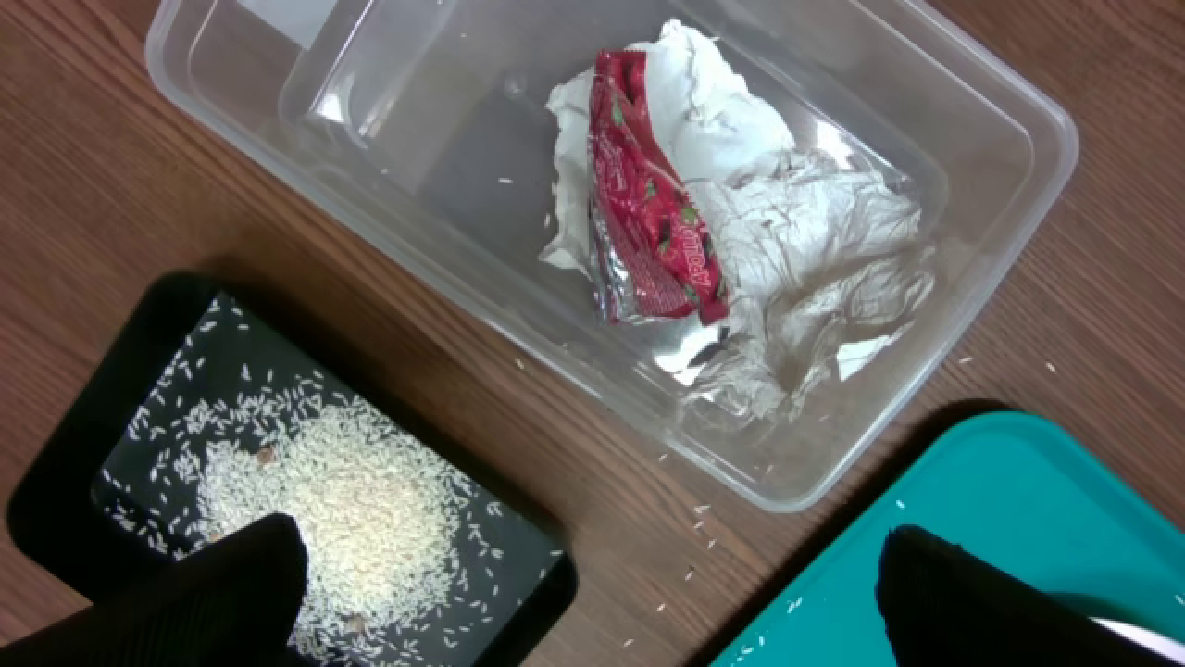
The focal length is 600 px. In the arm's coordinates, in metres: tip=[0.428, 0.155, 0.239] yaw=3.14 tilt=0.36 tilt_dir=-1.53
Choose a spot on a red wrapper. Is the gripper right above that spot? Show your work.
Red wrapper: pixel (656, 262)
Where the gripper would land: (597, 371)
Error right in the picture ≈ 0.027 m
Error up in the picture ≈ 0.049 m
Picture right, in the arm's axes = (cos(yaw), sin(yaw)) = (cos(3.14), sin(3.14)) = (-1.000, 0.002)
Picture up, in the arm's axes = (-sin(yaw), cos(yaw)) = (-0.002, -1.000)
Move = error right × picture right + error up × picture up = 0.027 × (-1.000, 0.002) + 0.049 × (-0.002, -1.000) = (-0.027, -0.049) m
New position = tip + move = (0.428, 0.155) + (-0.027, -0.049) = (0.401, 0.106) m
Distance to move = √((-0.027)² + (-0.049)²) = 0.056 m
Lined up (within 0.02 m)? 0.056 ≥ 0.02, so no
